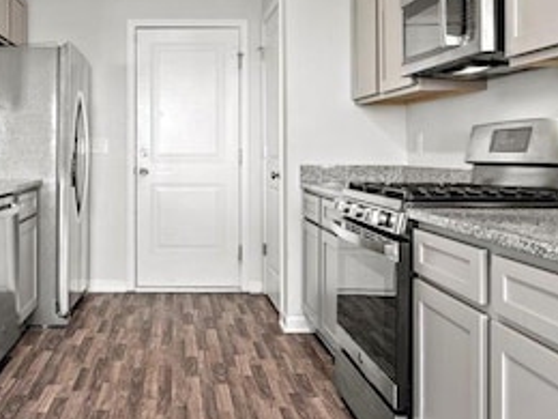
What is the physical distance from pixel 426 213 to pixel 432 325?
12.7 inches

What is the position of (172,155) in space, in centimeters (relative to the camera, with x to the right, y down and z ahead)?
(-78, -39, 528)

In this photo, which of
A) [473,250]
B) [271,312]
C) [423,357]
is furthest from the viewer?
[271,312]

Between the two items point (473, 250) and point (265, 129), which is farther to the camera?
point (265, 129)

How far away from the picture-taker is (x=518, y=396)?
1.77 metres

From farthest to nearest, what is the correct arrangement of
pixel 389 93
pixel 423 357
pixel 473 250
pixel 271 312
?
pixel 271 312 > pixel 389 93 > pixel 423 357 > pixel 473 250

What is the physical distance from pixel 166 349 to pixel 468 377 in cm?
217

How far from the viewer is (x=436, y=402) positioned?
226 centimetres

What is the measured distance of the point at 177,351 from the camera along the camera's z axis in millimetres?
3850

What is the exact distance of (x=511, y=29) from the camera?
2360 mm

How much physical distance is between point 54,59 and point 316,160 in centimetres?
164

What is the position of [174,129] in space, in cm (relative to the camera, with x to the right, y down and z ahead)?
(-77, -58, 527)

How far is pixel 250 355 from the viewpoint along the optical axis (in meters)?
3.83

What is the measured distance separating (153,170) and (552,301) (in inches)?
157

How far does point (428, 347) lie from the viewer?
2315mm

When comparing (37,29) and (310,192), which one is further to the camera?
(37,29)

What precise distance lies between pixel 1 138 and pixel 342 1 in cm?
215

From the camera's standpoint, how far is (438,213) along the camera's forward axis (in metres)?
2.24

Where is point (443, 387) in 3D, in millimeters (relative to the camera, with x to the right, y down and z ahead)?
(442, 488, 2200)

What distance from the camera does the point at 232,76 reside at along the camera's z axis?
209 inches

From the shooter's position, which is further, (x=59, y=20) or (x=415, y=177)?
(x=59, y=20)

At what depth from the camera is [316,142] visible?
4.22 meters

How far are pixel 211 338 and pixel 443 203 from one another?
2.11 meters
